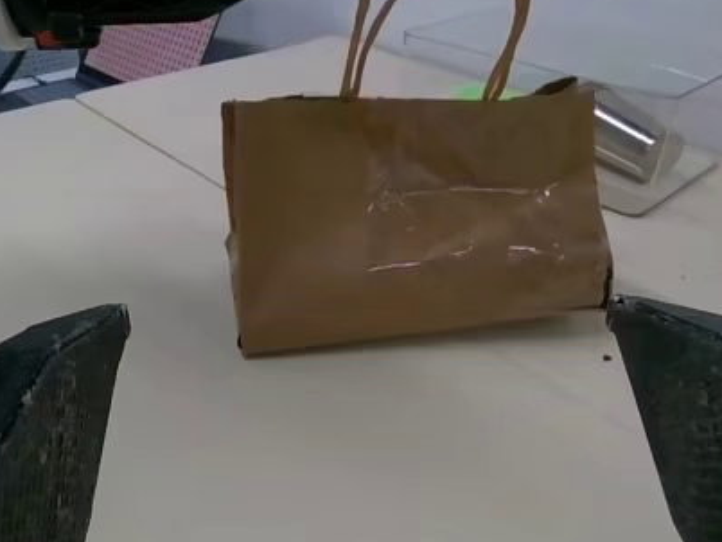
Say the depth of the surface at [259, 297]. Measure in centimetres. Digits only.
36.9

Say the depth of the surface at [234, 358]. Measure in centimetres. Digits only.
38.0

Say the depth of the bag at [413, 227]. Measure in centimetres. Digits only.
38.5

